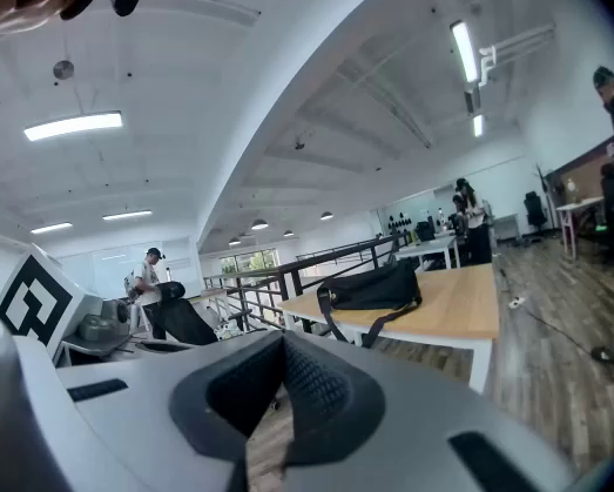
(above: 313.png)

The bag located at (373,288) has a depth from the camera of 2.6 ft.
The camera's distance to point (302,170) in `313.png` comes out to 17.6 ft.
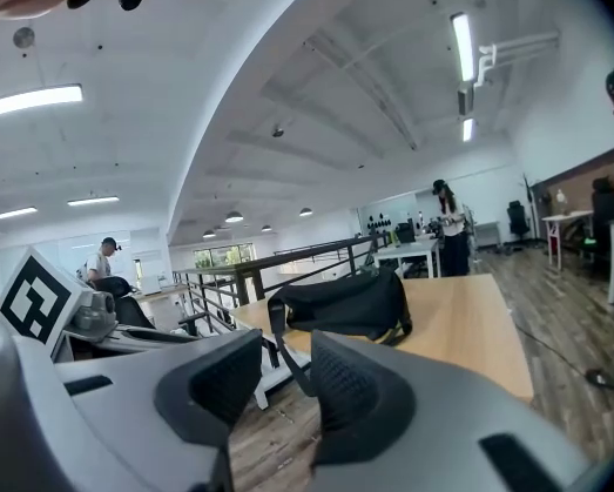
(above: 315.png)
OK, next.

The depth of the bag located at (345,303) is 1.8 ft.
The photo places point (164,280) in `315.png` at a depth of 13.5 ft.
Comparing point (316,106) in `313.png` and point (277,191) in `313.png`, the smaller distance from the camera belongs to point (316,106) in `313.png`.
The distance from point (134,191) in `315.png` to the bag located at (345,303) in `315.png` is 19.2 ft.
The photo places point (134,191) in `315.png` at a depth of 11.1 ft.
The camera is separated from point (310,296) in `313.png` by 4.3 ft.
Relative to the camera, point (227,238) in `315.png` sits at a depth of 22.2 ft.
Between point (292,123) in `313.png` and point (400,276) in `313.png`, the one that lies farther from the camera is point (292,123) in `313.png`.
